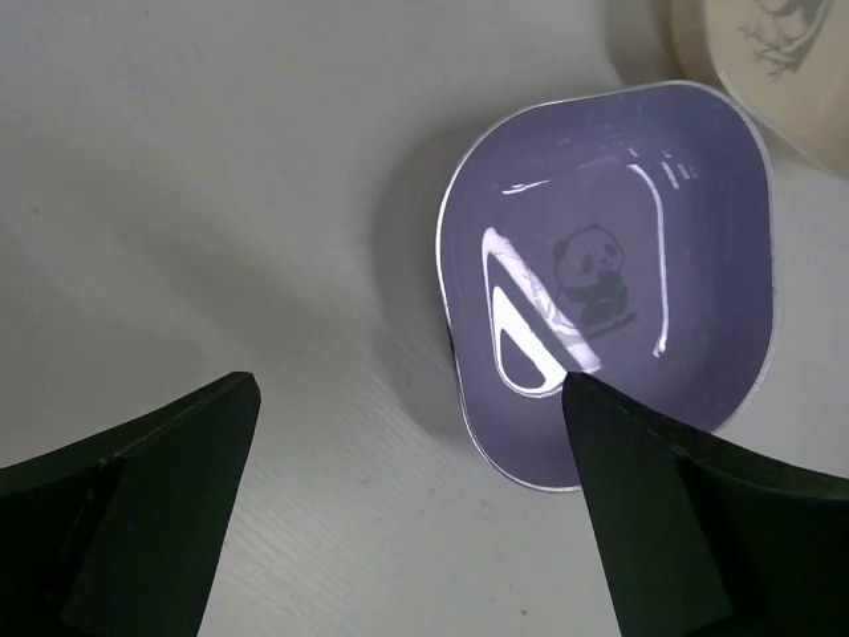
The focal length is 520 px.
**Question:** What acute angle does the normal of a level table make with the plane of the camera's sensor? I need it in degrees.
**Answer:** ~71 deg

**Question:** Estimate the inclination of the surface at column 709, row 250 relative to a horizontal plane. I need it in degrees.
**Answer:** ~49 deg

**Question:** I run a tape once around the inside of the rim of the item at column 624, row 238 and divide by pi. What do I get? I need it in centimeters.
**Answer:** ~15 cm

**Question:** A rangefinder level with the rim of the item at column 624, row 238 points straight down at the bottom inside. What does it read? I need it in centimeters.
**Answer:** ~3 cm

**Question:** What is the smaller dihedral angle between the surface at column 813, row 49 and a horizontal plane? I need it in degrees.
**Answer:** ~3 deg

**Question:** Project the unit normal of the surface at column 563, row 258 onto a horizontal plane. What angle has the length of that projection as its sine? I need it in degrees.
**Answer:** ~1 deg

